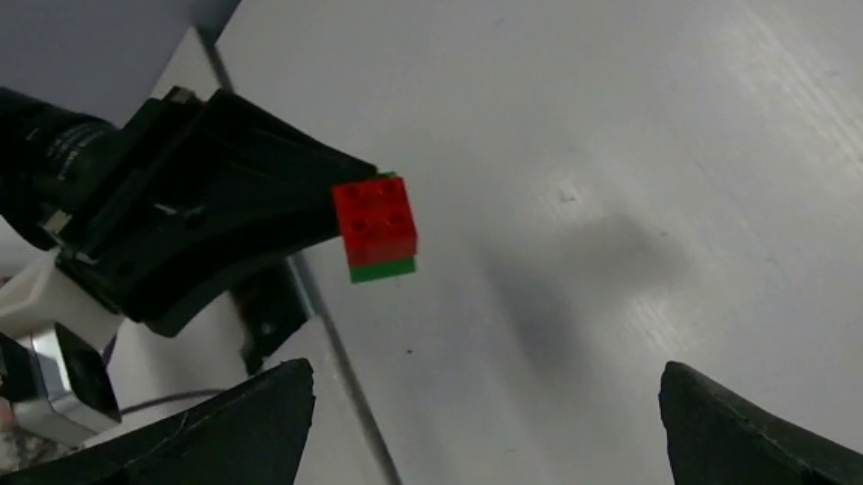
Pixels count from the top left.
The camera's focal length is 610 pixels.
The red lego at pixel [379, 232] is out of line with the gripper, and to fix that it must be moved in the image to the right.
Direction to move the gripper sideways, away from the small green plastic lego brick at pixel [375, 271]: right.
